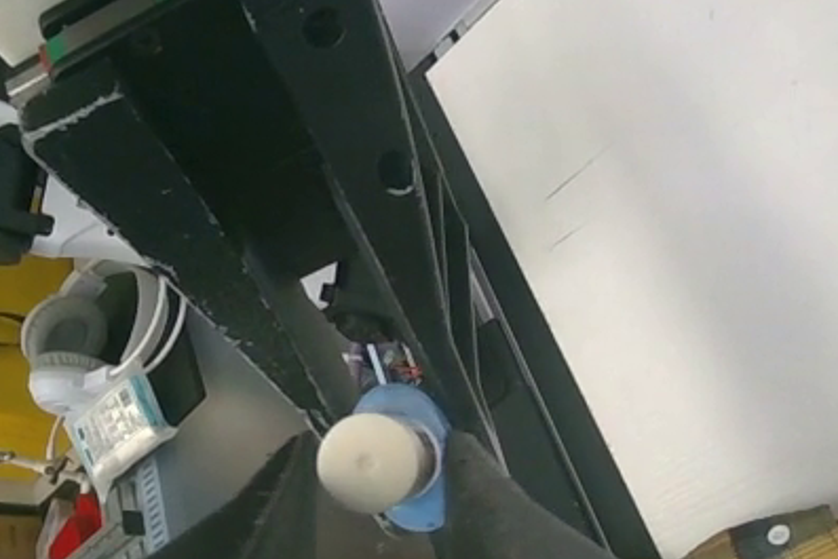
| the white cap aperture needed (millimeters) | 16 |
